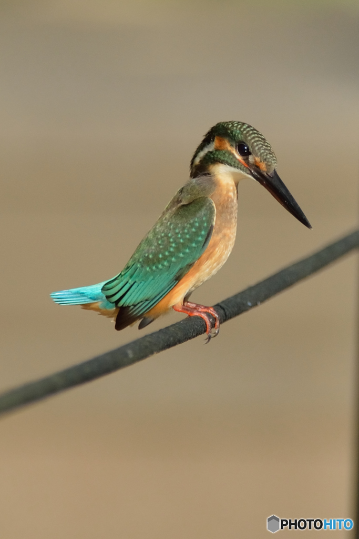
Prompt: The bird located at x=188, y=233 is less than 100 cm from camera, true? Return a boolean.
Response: True

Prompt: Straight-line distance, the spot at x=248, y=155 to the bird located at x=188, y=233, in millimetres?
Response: It's about 51 mm.

